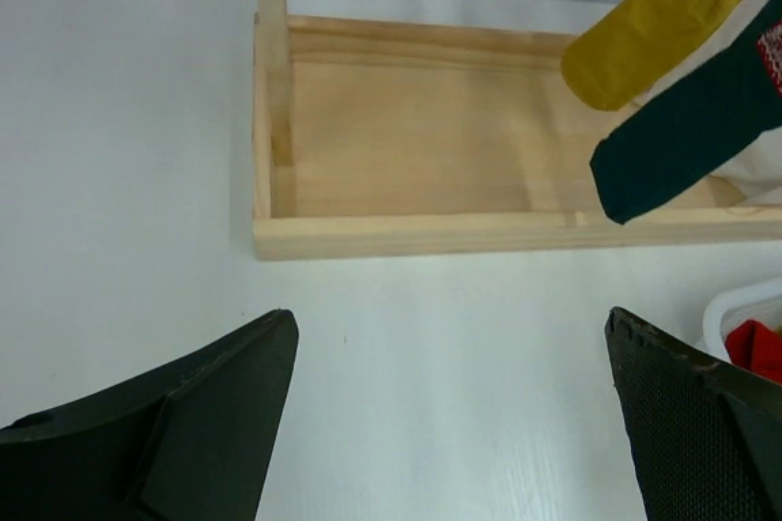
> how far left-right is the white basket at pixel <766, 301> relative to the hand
right 26.7 cm
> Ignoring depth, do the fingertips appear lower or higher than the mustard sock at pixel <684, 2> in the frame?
lower
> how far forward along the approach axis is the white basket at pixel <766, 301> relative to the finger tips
17.3 cm
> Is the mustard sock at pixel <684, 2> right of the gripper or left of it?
right
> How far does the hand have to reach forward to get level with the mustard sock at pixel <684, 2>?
31.6 cm
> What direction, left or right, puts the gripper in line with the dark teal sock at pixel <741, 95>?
right
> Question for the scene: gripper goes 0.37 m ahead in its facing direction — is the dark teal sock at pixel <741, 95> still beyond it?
no
